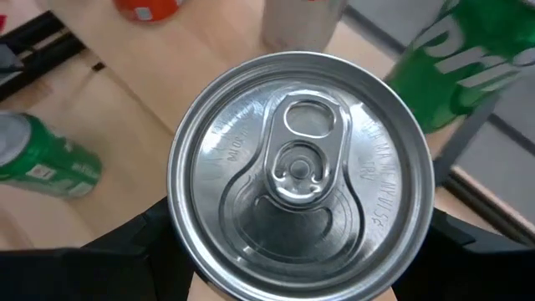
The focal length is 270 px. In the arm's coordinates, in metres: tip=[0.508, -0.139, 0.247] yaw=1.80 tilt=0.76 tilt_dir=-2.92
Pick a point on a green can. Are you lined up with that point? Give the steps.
Green can: pixel (48, 166)
Where the gripper would land, going straight down: (292, 193)
Error right in the picture ≈ -0.212 m
Error up in the picture ≈ 0.055 m
Picture right, in the arm's axes = (cos(yaw), sin(yaw)) = (cos(1.80), sin(1.80)) = (-0.227, 0.974)
Picture up, in the arm's axes = (-sin(yaw), cos(yaw)) = (-0.974, -0.227)
Move = error right * picture right + error up * picture up = -0.212 * (-0.227, 0.974) + 0.055 * (-0.974, -0.227) = (-0.005, -0.219) m
New position = tip + move = (0.508, -0.139) + (-0.005, -0.219) = (0.503, -0.358) m
Distance to move = sqrt((-0.005)^2 + (-0.219)^2) = 0.219 m
Lined up (within 0.02 m)? 0.219 >= 0.02, so no
